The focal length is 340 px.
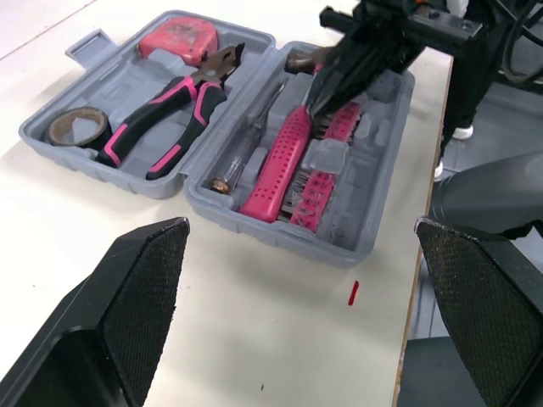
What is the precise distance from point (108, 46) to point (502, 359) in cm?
33.1

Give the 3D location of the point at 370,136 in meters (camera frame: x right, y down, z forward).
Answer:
(0.074, -0.051, 0.256)

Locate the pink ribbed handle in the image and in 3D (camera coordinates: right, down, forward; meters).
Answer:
(276,165), at (0.002, -0.025, 0.224)

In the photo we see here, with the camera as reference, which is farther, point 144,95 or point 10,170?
point 144,95

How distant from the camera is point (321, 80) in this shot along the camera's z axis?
0.220 m

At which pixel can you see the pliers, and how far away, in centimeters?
(200, 105), 25.2 centimeters

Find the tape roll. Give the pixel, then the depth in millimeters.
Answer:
(77, 127), 241 millimeters

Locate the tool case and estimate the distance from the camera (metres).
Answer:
[254, 221], 0.193 metres

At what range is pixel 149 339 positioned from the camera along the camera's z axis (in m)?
0.073

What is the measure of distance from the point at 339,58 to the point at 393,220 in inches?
4.47

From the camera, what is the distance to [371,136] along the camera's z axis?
0.842 ft

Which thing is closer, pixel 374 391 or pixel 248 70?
pixel 374 391

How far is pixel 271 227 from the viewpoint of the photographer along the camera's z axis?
0.629ft

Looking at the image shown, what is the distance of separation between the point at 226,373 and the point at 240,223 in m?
0.079

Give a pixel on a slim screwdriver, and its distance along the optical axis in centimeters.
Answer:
[251,145], 24.1 centimeters

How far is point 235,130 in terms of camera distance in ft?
0.785

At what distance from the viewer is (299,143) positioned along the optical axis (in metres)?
0.237

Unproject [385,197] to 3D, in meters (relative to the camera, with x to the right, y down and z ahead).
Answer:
(0.073, -0.003, 0.217)

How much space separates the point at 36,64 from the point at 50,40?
0.042 metres

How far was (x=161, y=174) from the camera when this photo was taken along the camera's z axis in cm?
21.5

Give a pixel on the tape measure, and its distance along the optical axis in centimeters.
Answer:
(187,36), 30.1 centimeters

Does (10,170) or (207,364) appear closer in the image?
(207,364)

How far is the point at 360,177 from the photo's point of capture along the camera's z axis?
236 millimetres
